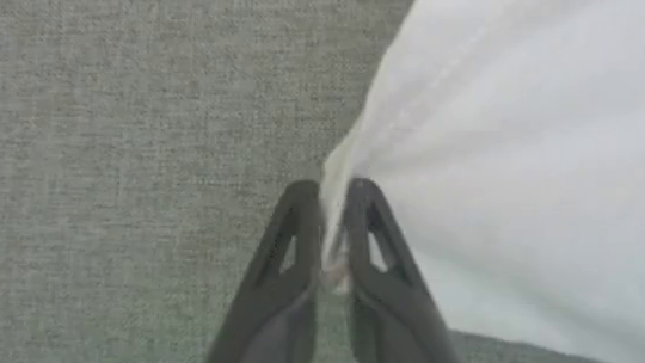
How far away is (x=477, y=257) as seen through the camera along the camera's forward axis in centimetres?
12.0

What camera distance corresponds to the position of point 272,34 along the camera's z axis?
134 mm

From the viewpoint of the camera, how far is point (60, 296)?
132mm

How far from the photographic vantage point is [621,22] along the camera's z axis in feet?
0.407

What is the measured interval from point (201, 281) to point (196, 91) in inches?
1.72

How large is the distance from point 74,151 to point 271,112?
0.158 feet

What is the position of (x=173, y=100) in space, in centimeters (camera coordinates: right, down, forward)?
(-3.5, -1.9, 13.5)

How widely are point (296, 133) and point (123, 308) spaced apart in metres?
0.056

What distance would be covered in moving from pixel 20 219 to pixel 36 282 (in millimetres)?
15

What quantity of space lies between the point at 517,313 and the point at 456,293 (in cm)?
1.3

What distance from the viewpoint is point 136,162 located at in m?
0.134

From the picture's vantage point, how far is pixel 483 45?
0.125 meters

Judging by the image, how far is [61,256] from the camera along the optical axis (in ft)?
0.438

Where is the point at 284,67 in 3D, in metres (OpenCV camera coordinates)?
(-0.009, -0.027, 0.133)

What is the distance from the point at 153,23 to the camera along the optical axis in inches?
5.42

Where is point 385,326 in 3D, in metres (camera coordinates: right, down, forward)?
(0.008, 0.019, 0.077)

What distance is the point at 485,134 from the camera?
0.123 metres

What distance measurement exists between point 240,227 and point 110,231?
0.100ft
